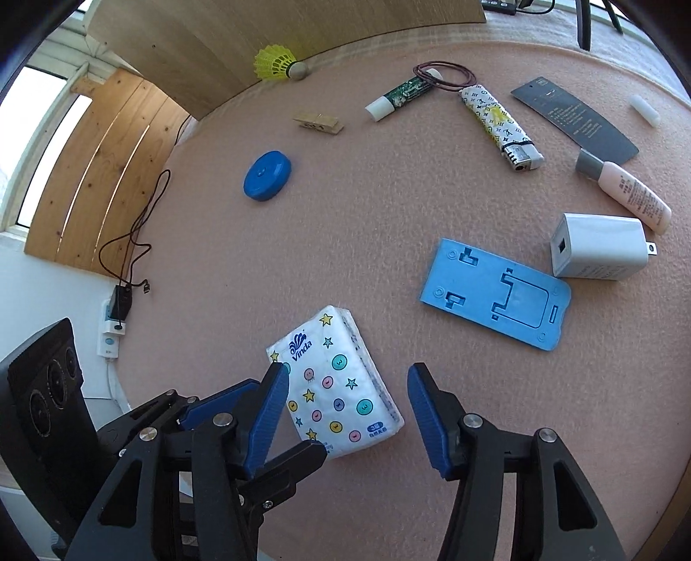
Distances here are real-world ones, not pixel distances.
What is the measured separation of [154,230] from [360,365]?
45.5 centimetres

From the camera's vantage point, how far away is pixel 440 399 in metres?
0.086

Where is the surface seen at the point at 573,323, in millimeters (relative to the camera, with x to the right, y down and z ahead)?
(115, 12, 99)

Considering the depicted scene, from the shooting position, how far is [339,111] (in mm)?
200

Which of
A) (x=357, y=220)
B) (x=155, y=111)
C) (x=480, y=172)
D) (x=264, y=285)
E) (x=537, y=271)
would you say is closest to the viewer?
(x=537, y=271)

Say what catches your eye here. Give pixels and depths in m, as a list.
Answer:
- lighter (497, 125): 0.121 m
- blue round case (267, 175): 0.207 m
- clothespin (320, 123): 0.191 m
- pink felt table (346, 242): 0.171 m
- blue phone stand (497, 294): 0.117 m
- white tissue pack (341, 384): 0.125 m

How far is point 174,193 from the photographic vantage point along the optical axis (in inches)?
14.00

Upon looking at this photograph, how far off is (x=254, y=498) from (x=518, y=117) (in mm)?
262

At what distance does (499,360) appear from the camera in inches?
4.56

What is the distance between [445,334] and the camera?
0.132 meters

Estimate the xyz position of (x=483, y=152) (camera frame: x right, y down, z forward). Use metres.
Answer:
(0.086, -0.093, 0.134)

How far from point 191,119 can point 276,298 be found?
596 millimetres

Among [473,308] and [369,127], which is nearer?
[473,308]

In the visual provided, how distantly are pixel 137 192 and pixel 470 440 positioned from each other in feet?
2.147

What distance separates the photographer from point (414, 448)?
0.419 feet

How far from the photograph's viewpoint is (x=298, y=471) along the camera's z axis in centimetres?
10.2

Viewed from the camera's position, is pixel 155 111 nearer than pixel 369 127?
No

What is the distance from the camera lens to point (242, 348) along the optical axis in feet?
0.664
